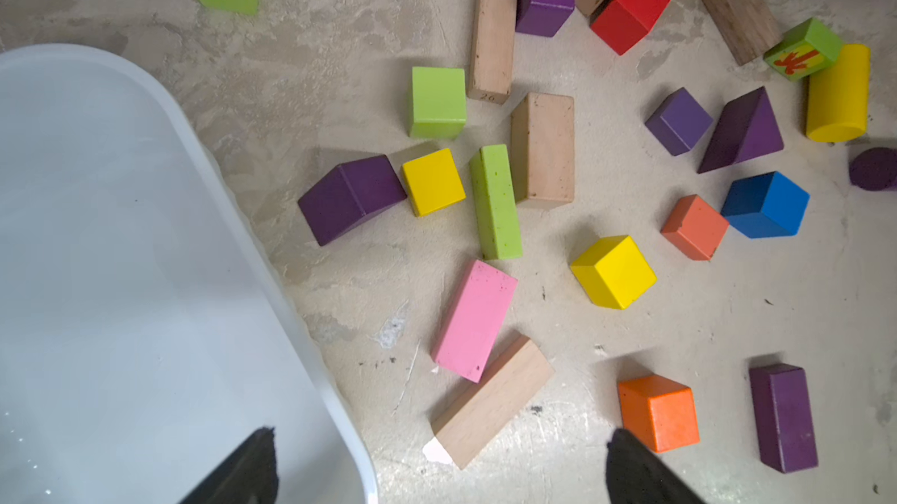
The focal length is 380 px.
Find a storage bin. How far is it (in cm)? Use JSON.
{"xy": [94, 253], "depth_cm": 19.5}
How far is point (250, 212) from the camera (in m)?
0.212
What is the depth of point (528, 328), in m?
0.235
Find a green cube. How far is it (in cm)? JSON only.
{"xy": [802, 50], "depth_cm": 26.2}
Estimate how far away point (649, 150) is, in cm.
25.9
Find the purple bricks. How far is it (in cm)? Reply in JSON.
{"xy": [351, 196], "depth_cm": 19.6}
